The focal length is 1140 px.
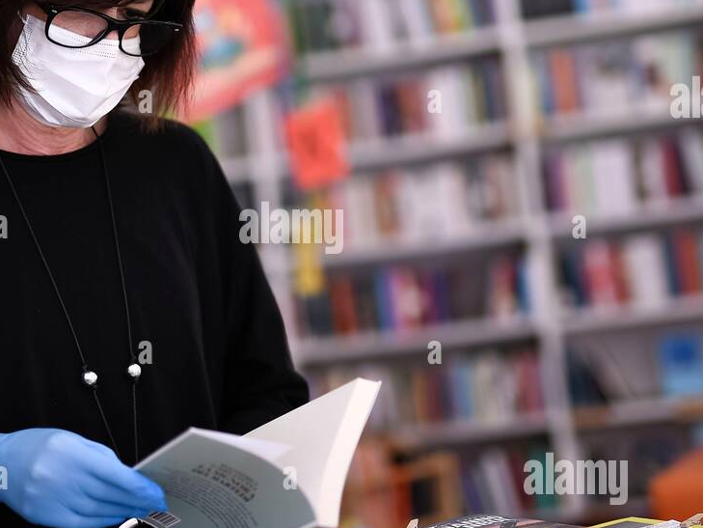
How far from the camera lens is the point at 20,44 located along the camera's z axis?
1322 millimetres

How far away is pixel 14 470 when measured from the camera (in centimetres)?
108

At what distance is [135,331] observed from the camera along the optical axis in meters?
1.34

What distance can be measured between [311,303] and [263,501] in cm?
396

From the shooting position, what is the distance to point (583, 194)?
16.1 feet

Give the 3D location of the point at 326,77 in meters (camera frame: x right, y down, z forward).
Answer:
(-0.11, -0.83, 5.08)

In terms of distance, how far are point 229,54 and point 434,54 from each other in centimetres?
98

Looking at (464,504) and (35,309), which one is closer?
(35,309)

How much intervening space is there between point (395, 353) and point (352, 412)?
13.4 feet

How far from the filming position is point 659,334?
200 inches

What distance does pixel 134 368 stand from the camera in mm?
1309

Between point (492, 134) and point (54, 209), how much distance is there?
372cm

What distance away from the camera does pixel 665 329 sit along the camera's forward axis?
16.7ft

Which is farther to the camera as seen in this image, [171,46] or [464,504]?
[464,504]

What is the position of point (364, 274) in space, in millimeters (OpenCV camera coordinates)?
(55, 48, 5182)

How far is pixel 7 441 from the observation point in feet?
3.60

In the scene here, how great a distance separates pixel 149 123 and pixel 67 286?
0.28 m

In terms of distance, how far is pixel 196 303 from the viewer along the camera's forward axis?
4.62 feet

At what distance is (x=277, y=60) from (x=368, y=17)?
18.4 inches

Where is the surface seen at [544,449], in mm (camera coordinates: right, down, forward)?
(834, 803, 4983)
